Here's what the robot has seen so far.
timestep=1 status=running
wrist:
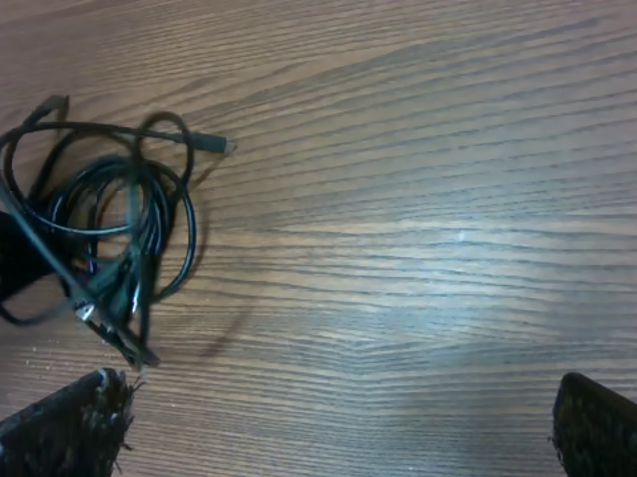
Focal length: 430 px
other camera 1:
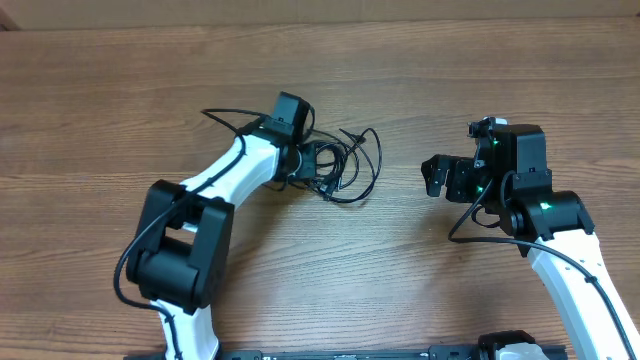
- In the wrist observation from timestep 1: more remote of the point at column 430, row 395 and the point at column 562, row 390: the point at column 430, row 395
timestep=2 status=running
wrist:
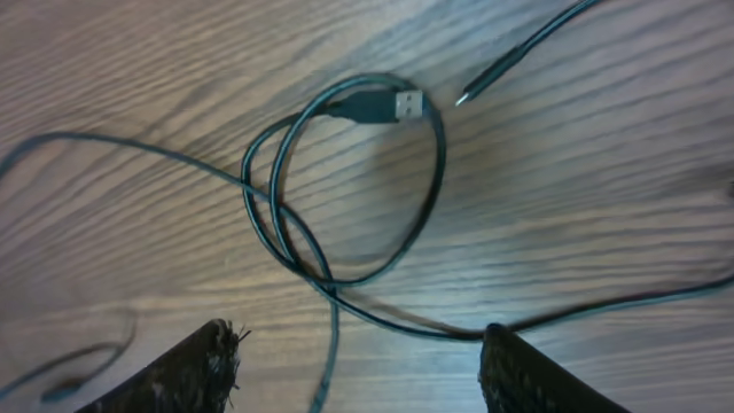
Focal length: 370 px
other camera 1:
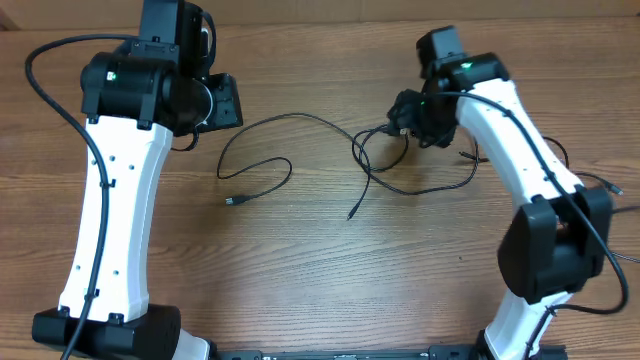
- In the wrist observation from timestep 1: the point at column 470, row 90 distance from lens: 26.2 cm
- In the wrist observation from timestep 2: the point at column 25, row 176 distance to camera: 26.4 cm
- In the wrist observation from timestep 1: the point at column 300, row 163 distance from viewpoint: 29.2 cm
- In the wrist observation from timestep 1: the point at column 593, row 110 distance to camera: 23.6 cm
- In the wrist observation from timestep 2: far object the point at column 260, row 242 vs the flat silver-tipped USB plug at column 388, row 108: the point at column 260, row 242
